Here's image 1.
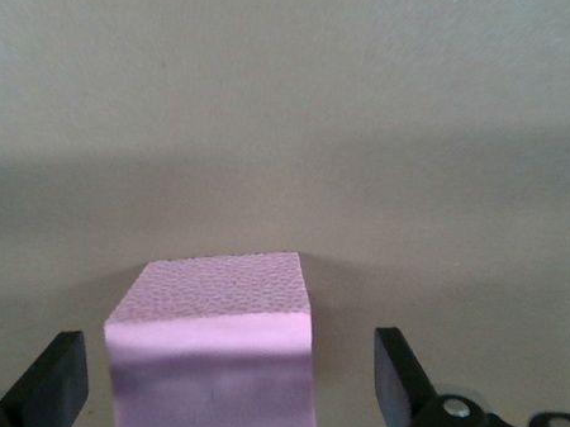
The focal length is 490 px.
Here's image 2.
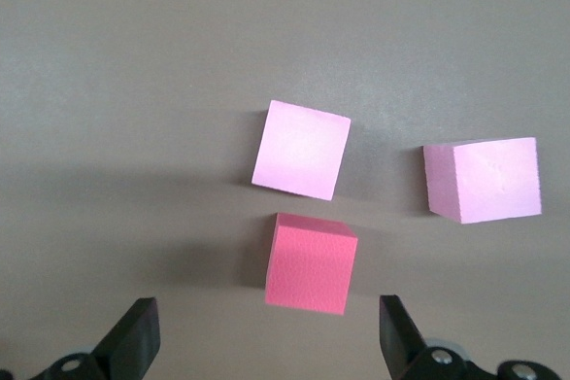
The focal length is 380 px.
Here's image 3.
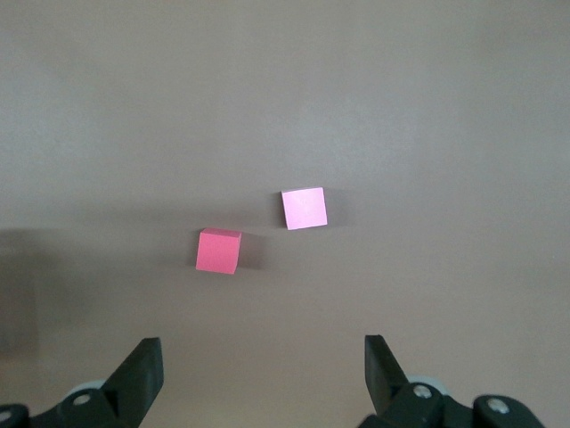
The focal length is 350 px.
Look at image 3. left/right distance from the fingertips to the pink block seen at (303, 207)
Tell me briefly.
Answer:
Estimate: 41 millimetres to the right.
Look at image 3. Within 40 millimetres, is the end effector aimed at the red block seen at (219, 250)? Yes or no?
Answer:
No.
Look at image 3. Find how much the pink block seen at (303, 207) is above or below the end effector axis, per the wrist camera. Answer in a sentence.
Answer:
It's 28 millimetres up.
